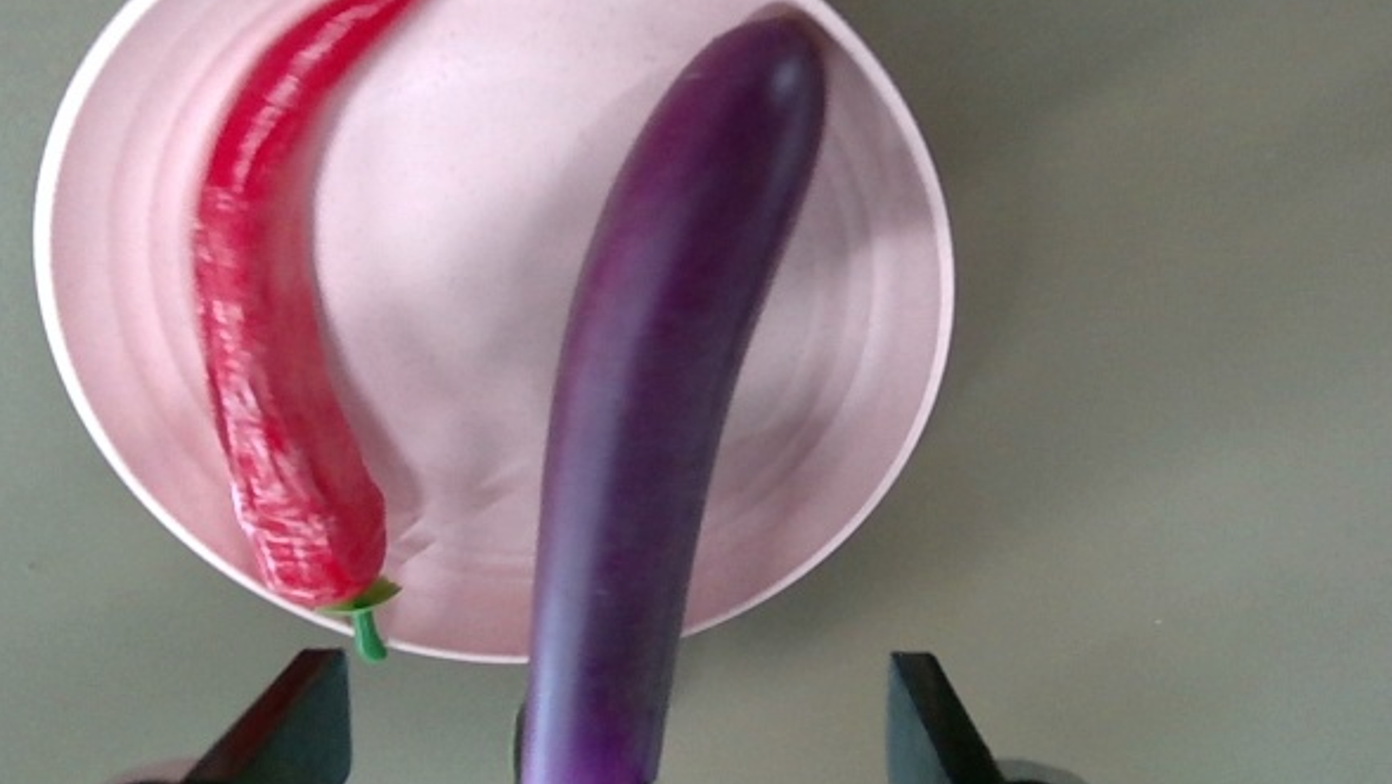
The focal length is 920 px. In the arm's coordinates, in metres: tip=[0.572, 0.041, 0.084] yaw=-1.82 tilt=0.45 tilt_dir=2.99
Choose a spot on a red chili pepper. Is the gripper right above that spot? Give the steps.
Red chili pepper: at (306, 493)
Going straight down, the gripper lands at: (621, 545)
Offset right in the image ≈ -0.073 m
Offset up in the image ≈ -0.003 m
Image right, in the arm's axes = (cos(yaw), sin(yaw)) = (cos(-1.82), sin(-1.82)) = (-0.247, -0.969)
Image up, in the arm's axes = (-sin(yaw), cos(yaw)) = (0.969, -0.247)
Move = offset right * image right + offset up * image up = -0.073 * (-0.247, -0.969) + (-0.003) * (0.969, -0.247) = (0.015, 0.071) m
Goal = tip + move = (0.572, 0.041) + (0.015, 0.071) = (0.587, 0.112) m
Length of the move = sqrt(0.015^2 + 0.071^2) = 0.073 m
Lined up (within 0.02 m)? 0.073 >= 0.02, so no
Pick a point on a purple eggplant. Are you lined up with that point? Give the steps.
Purple eggplant: at (711, 185)
Going straight down, the gripper lands at: (621, 545)
Offset right in the image ≈ 0.021 m
Offset up in the image ≈ 0.073 m
Image right, in the arm's axes = (cos(yaw), sin(yaw)) = (cos(-1.82), sin(-1.82)) = (-0.247, -0.969)
Image up, in the arm's axes = (-sin(yaw), cos(yaw)) = (0.969, -0.247)
Move = offset right * image right + offset up * image up = 0.021 * (-0.247, -0.969) + 0.073 * (0.969, -0.247) = (0.066, -0.038) m
Goal = tip + move = (0.572, 0.041) + (0.066, -0.038) = (0.638, 0.003) m
Length of the move = sqrt(0.066^2 + (-0.038)^2) = 0.076 m
Lined up (within 0.02 m)? 0.076 >= 0.02, so no
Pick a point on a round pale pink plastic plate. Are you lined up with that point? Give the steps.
Round pale pink plastic plate: at (486, 126)
Going straight down, the gripper lands at: (621, 545)
Offset right in the image ≈ -0.025 m
Offset up in the image ≈ 0.073 m
Image right, in the arm's axes = (cos(yaw), sin(yaw)) = (cos(-1.82), sin(-1.82)) = (-0.247, -0.969)
Image up, in the arm's axes = (-sin(yaw), cos(yaw)) = (0.969, -0.247)
Move = offset right * image right + offset up * image up = -0.025 * (-0.247, -0.969) + 0.073 * (0.969, -0.247) = (0.077, 0.006) m
Goal = tip + move = (0.572, 0.041) + (0.077, 0.006) = (0.649, 0.047) m
Length of the move = sqrt(0.077^2 + 0.006^2) = 0.077 m
Lined up (within 0.02 m)? 0.077 >= 0.02, so no
